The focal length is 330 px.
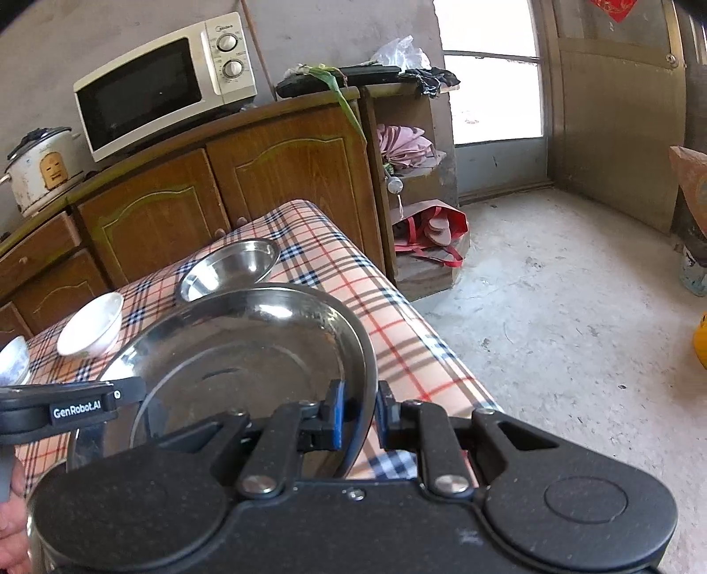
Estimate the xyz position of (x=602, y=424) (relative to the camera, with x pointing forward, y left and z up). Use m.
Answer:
(0.602, -0.605, -0.281)

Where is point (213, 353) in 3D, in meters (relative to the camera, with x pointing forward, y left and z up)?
(0.206, 0.095, -0.029)

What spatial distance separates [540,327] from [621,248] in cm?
76.9

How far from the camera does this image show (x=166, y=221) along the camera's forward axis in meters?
0.686

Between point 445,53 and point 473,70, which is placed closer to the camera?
point 445,53

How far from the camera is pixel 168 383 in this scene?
0.630 feet

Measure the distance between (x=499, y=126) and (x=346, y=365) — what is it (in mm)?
1944

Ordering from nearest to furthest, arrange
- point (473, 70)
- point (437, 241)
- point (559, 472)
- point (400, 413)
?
point (559, 472) → point (400, 413) → point (437, 241) → point (473, 70)

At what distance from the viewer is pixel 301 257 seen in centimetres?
51.9

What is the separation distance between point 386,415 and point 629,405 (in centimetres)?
89.2

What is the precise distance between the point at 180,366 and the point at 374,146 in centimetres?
74.9

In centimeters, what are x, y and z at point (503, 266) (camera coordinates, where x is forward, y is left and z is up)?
(117.3, -57.4, 16.5)

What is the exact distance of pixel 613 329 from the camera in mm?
808

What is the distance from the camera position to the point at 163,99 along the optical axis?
578 millimetres

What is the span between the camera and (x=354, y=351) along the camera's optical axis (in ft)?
0.546

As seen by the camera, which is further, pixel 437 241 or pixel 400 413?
pixel 437 241

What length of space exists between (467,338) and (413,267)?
305mm

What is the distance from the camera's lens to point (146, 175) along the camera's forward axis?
0.609 m

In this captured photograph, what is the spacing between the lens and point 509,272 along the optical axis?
1.135 metres

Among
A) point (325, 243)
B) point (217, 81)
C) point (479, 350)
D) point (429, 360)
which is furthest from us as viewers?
point (479, 350)

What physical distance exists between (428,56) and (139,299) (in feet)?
4.495

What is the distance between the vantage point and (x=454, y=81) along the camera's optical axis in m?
0.767

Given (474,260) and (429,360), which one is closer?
(429,360)
